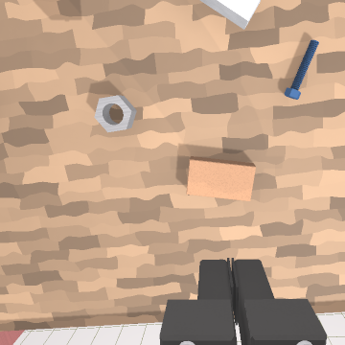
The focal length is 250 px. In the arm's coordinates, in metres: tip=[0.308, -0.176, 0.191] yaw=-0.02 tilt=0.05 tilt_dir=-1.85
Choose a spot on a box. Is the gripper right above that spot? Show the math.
Box: at (220, 178)
Spot straight below the gripper: (219, 176)
Gap right in the image ≈ 0.002 m
Gap up in the image ≈ -0.002 m
Image right, in the arm's axes = (cos(yaw), sin(yaw)) = (cos(-0.02), sin(-0.02)) = (1.000, -0.020)
Image up, in the arm's axes = (-sin(yaw), cos(yaw)) = (0.020, 1.000)
Move = gap right · image right + gap up · image up = 0.002 · (1.000, -0.020) + (-0.002) · (0.020, 1.000) = (0.002, -0.002) m
Goal = tip + move = (0.308, -0.176) + (0.002, -0.002) = (0.310, -0.178) m
Length of the move = √(0.002² + (-0.002)²) = 0.003 m
Lined up (within 0.02 m)? 0.003 < 0.02, so yes
